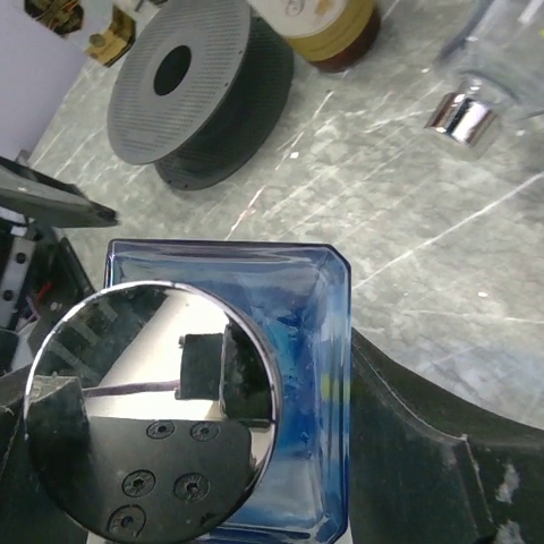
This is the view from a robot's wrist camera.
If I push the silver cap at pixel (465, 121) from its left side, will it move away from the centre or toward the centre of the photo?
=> away from the centre
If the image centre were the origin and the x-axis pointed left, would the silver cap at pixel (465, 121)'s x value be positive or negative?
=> negative
